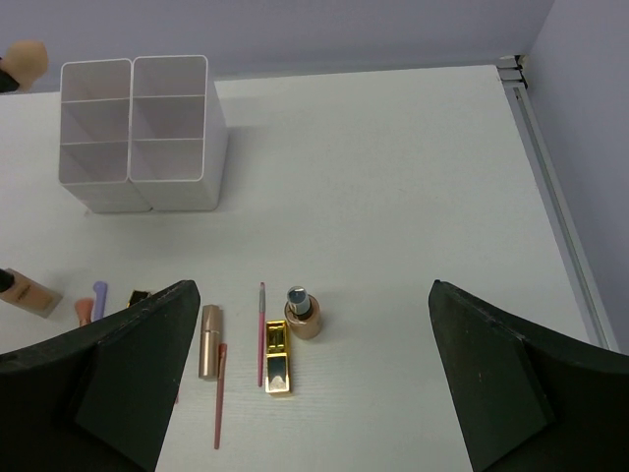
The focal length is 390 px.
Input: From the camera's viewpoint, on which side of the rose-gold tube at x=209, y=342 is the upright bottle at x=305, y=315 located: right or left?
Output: right
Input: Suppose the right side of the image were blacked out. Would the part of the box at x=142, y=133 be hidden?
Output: no
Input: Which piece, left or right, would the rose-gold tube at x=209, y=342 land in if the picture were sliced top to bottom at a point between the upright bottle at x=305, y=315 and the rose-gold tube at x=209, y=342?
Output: left
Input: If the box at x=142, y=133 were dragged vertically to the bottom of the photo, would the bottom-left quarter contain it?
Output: yes
